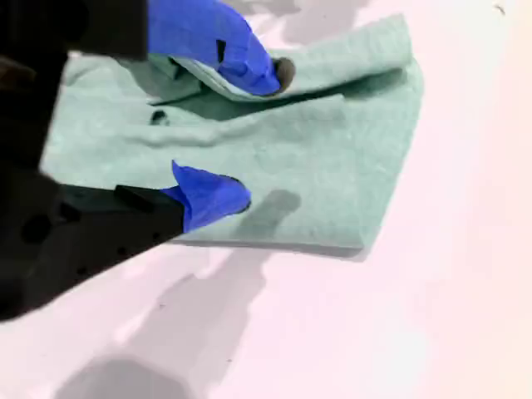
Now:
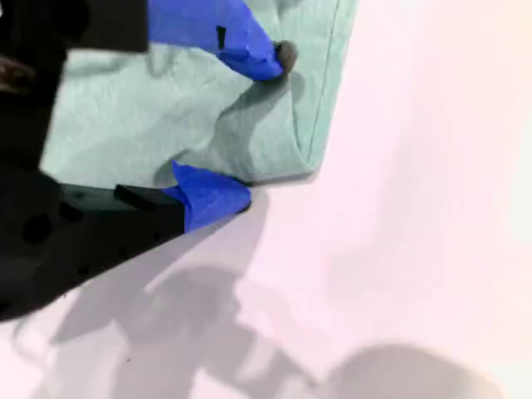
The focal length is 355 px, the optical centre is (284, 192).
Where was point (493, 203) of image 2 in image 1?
[513, 255]
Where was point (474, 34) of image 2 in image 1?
[484, 146]
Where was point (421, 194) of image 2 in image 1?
[459, 244]
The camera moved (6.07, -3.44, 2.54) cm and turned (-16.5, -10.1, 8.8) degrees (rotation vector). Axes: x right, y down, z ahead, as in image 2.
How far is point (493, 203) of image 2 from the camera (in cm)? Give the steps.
In image 1: (513, 255)
Lens distortion: too large to triangulate
Estimated depth ~ 11.3 cm
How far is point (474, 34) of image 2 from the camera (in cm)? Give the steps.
In image 1: (484, 146)
Lens distortion: too large to triangulate
Estimated depth ~ 12.8 cm
